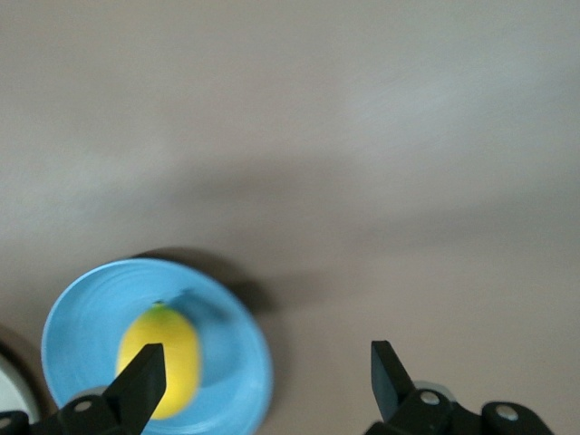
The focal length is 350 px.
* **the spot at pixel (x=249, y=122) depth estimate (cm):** 29
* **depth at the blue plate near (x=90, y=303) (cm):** 31
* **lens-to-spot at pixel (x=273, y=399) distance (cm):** 33
